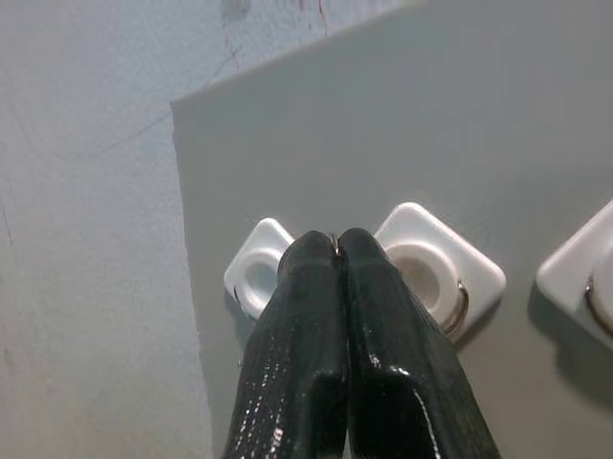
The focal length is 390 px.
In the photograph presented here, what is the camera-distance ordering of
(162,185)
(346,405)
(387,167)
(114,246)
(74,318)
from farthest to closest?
(74,318) > (114,246) > (162,185) > (387,167) > (346,405)

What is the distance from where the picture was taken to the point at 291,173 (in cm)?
14.8

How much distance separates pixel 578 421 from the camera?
0.344 ft

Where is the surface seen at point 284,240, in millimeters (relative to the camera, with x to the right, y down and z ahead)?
(-8, 5, 151)

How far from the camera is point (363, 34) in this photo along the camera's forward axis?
0.427 feet

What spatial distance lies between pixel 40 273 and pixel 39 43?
154 millimetres

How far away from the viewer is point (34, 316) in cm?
28.3

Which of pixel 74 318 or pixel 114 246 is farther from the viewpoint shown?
pixel 74 318

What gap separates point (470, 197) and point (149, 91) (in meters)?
0.161

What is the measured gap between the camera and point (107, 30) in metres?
0.211

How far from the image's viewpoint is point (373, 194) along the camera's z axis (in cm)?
13.1

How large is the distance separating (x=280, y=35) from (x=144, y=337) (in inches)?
6.59

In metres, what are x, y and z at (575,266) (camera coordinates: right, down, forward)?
(0.068, 0.010, 0.098)

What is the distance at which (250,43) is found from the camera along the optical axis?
155mm

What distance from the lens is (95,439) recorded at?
0.811 feet

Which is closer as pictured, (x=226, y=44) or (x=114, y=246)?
(x=226, y=44)

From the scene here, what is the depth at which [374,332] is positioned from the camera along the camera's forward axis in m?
0.061

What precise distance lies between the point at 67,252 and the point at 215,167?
0.146 metres

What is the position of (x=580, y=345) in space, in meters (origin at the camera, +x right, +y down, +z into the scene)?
(0.073, 0.031, 0.103)

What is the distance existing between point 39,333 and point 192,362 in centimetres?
16.6

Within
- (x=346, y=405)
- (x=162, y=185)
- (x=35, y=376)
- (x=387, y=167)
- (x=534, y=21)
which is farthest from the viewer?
(x=35, y=376)

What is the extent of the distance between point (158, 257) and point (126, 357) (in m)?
0.069
